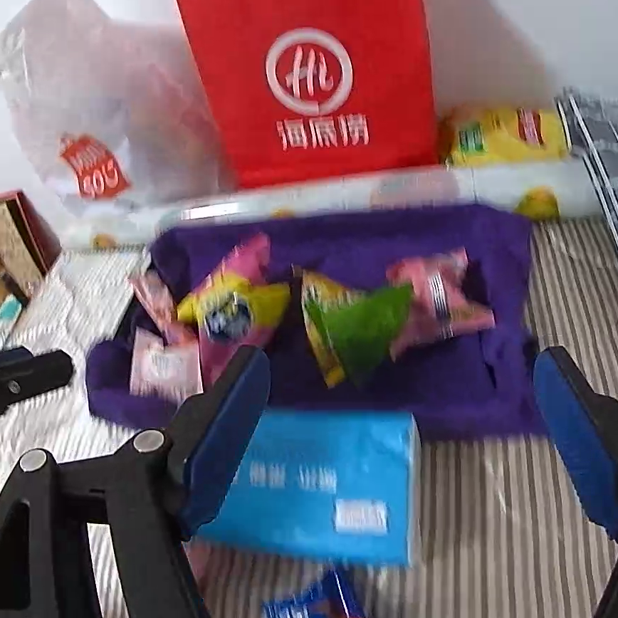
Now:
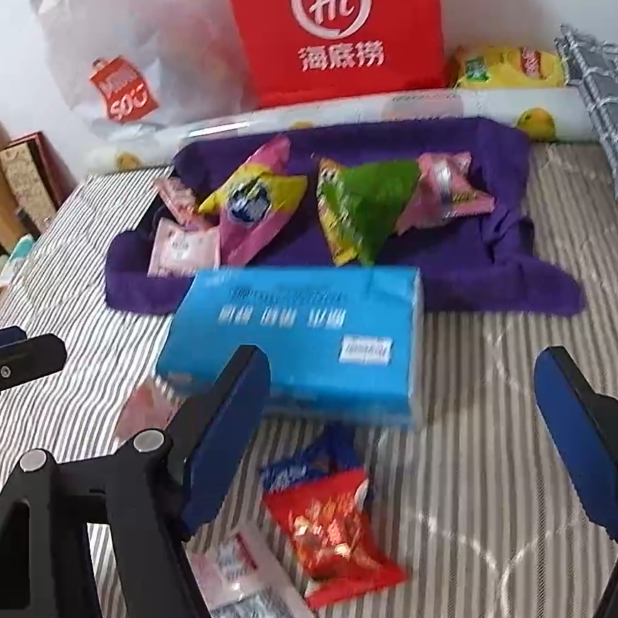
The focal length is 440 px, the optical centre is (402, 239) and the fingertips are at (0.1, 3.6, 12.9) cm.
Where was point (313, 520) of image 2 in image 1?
out of view
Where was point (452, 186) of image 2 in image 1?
[448, 302]
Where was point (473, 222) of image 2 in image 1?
[472, 339]
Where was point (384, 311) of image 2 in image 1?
[378, 470]
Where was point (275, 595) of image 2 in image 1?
out of view
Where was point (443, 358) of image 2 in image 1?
[443, 490]
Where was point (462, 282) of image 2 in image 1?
[460, 417]
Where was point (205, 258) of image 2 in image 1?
[187, 378]
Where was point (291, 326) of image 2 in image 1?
[282, 487]
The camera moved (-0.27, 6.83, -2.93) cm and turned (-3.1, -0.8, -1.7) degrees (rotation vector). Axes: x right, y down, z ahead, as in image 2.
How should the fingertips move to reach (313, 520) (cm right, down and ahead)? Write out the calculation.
Same point in image 1: out of view, so can't triangulate
Estimated depth ≈ 18.2 cm
Right of the camera ≈ -4.4 cm
Down from the camera ≈ 14.0 cm
Offset = (right, down, depth) - fingertips = (-4.4, 14.0, 18.2) - (0.1, 3.6, 12.9) = (-4.5, 10.4, 5.3) cm
Would the fingertips close on that exact spot? no
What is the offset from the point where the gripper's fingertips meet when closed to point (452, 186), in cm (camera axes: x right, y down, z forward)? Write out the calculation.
Same point in image 1: (448, 302)
Lens distortion: small
Without the rotation = (448, 302) rotated by (3.1, 0.8, 1.7) degrees = (452, 279)
Disparity in y = 279 - 186 = 93 px
Pixels from centre = 279 - 239 = 40 px
Depth = (focal length · move down - pixels from centre · move ahead) / disparity = (440 · 6.83 - 40 · (-2.93)) / 93 = (3005.2 - (-117.2)) / 93 = 3122.4 / 93 = 33.6 cm
Right of the camera = (x - centre x) · depth / focal length = (452 - 402) · 33.6 / 440 = 3.8 cm
Down from the camera = (y - centre y) · depth / focal length = (186 - 239) · 33.6 / 440 = -4.0 cm
Offset = (right, down, depth) - fingertips = (3.8, -4.0, 33.6) - (0.1, 3.6, 12.9) = (3.7, -7.6, 20.7) cm
Would the fingertips close on that exact spot? no
